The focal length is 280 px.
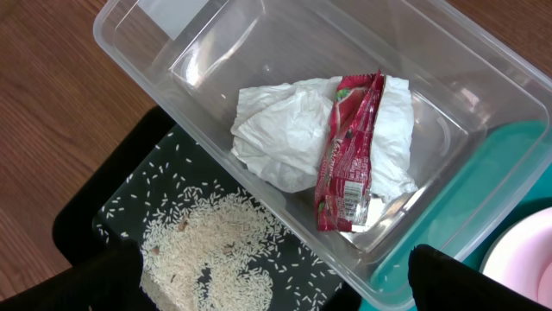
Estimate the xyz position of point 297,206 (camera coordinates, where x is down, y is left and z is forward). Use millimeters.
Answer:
(44, -18, 251)

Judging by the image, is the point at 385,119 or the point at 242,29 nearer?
the point at 385,119

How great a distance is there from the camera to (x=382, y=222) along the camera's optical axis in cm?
27.6

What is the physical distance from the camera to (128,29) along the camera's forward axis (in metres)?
0.244

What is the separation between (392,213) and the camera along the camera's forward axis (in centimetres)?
27.5

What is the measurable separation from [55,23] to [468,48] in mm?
451

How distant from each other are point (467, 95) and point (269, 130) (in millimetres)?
175

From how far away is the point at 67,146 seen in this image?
1.092 feet

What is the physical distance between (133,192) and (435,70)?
0.333 meters

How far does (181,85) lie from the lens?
0.312 m

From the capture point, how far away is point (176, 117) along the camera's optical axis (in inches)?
8.19

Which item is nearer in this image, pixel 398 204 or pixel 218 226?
pixel 398 204

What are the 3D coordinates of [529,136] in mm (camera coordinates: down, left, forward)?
(-18, -232, 255)

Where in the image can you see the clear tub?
[173, 52]

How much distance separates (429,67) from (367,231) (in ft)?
0.542

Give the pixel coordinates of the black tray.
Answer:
(87, 217)

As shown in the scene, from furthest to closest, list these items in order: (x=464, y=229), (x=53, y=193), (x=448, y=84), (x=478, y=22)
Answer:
1. (x=53, y=193)
2. (x=478, y=22)
3. (x=448, y=84)
4. (x=464, y=229)

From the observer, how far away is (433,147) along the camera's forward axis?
0.276m

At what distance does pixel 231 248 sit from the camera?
0.968 ft
